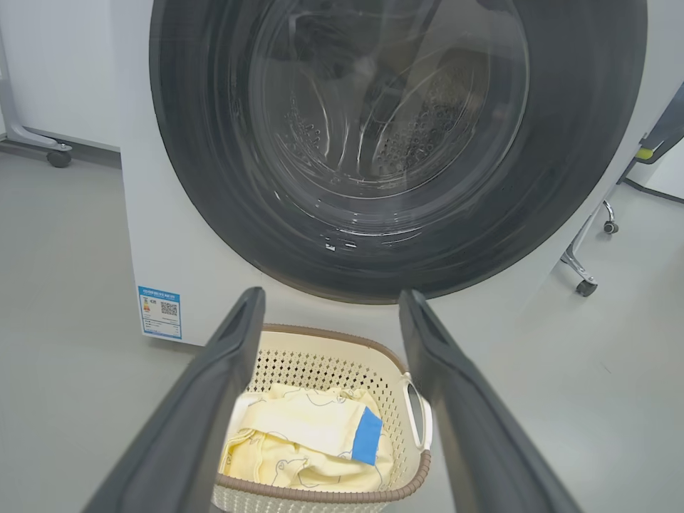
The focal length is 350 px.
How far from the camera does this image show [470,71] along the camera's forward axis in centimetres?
38.7

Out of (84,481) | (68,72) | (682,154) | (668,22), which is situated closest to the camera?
(668,22)

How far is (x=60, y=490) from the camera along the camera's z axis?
0.399m

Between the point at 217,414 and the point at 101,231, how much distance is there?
91.9cm

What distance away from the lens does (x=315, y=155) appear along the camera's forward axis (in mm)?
453

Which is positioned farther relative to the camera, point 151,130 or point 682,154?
point 682,154

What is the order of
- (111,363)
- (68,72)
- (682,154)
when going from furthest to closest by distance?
(682,154), (68,72), (111,363)

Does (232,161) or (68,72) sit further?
(68,72)

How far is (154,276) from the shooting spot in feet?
1.644

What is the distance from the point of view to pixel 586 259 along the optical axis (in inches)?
53.17

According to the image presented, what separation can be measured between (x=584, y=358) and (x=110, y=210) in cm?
123.6

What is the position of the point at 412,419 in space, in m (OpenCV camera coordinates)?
(0.089, 0.209, 0.458)

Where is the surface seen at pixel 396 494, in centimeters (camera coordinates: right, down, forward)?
(5.5, 24.2, 36.1)

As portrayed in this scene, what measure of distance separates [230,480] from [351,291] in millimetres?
246

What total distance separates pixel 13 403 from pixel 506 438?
65.2 centimetres

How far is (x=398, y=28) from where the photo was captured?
366 millimetres

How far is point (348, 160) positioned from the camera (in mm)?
463

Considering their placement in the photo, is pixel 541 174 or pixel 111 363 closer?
pixel 541 174

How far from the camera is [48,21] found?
82.7cm

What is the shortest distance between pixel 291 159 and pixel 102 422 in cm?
44.7

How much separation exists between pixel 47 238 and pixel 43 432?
0.483 meters

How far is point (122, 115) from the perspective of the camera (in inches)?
14.67

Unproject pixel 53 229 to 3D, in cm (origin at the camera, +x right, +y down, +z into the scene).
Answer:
(-66.7, -6.1, 77.4)
